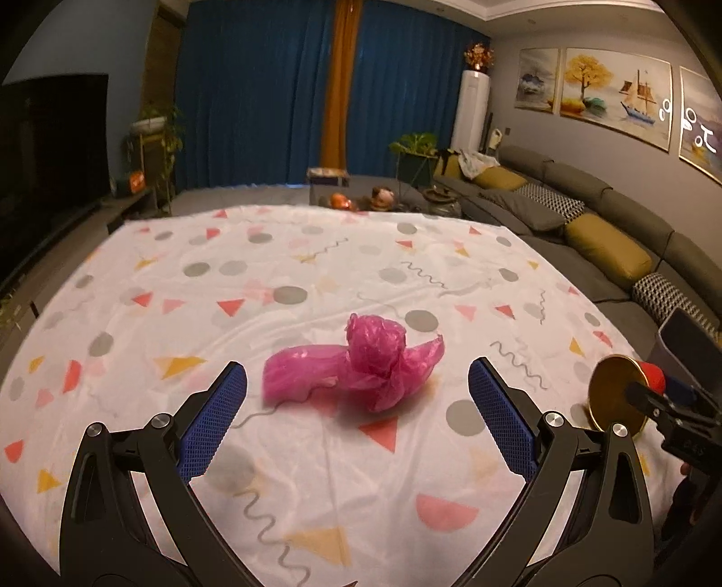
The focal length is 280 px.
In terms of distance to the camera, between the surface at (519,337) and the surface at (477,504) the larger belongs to the surface at (519,337).
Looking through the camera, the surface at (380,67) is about 229 centimetres away.
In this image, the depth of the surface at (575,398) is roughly 18 centimetres.
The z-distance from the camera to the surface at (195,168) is 247 centimetres.
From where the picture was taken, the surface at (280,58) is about 203 centimetres away.
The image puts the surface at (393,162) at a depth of 296 centimetres.
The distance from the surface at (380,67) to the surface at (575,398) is 327 centimetres.
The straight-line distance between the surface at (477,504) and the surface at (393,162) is 327 centimetres.
